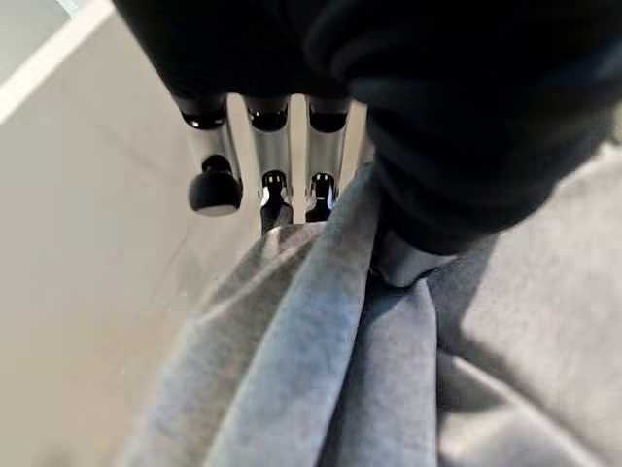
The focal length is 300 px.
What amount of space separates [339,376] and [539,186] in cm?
6.2

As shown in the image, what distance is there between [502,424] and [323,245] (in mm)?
87

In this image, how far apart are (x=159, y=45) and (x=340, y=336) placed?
0.083 meters

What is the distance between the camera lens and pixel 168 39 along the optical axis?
0.069m

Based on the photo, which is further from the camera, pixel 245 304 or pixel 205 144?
pixel 205 144

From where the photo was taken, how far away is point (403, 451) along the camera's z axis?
85mm

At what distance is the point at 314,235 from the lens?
102mm

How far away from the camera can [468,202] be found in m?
0.067

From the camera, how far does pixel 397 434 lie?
0.086 m

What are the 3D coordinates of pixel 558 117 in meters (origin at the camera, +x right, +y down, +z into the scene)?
(0.039, -0.021, 0.049)

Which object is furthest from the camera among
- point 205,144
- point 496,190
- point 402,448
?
point 205,144

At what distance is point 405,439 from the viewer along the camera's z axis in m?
0.086

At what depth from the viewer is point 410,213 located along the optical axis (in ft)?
0.257

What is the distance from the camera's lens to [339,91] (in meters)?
0.079

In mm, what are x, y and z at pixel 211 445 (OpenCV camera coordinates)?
(-25, 46, 72)

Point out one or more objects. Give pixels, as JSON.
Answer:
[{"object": "garment", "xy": [321, 331]}]

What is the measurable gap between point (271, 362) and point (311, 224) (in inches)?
2.00

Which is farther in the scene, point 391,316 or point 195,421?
point 391,316
